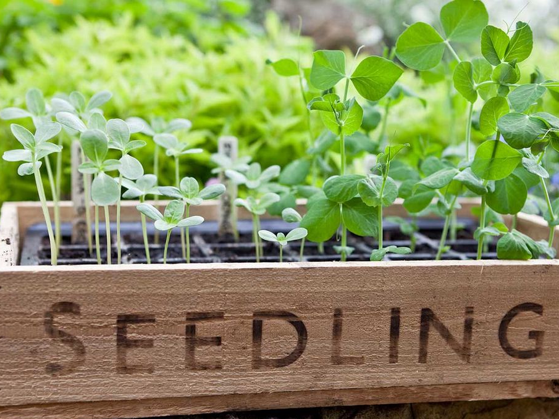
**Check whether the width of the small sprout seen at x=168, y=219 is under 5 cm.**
Yes

